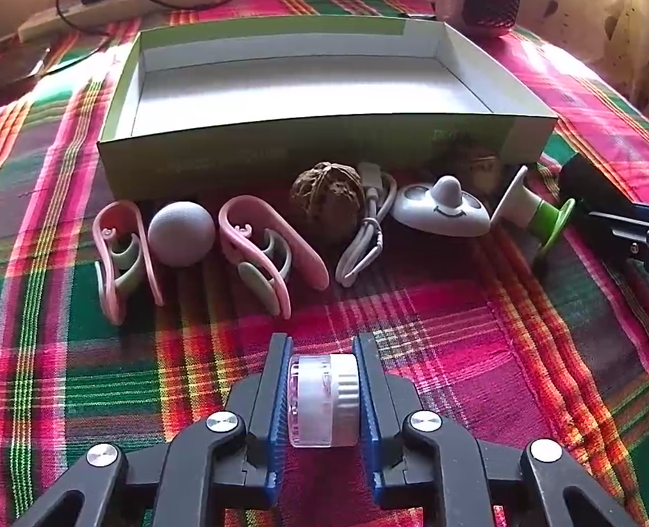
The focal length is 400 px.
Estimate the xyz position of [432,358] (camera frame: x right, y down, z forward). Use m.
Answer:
(0.038, 0.034, 0.135)

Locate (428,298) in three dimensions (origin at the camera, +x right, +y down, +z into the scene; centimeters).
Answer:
(4.1, 1.4, 15.1)

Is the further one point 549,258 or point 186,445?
point 549,258

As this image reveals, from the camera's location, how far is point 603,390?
127 millimetres

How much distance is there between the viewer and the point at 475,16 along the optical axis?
1.105 ft

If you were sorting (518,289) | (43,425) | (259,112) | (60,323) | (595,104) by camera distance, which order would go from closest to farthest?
(43,425)
(60,323)
(518,289)
(259,112)
(595,104)

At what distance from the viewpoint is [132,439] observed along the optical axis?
0.107 metres

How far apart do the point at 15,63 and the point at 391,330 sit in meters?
0.400

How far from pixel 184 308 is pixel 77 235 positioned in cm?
6.8

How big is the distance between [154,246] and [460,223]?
117 millimetres

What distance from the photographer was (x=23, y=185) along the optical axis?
6.72 inches

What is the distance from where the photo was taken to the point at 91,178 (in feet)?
0.577

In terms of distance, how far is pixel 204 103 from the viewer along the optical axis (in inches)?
8.67

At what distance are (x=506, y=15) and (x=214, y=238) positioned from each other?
16.20 inches

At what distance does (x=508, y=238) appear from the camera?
17.4 centimetres

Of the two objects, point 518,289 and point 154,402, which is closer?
point 154,402

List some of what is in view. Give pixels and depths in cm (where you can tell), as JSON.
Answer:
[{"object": "brown walnut", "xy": [325, 197], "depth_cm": 14.1}, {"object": "white round gadget", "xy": [441, 205], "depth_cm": 15.2}, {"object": "white cable", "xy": [368, 234]}, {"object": "phone", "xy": [9, 78], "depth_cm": 22.8}, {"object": "grey ball", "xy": [182, 234], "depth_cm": 13.5}]

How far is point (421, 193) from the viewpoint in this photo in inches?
6.29
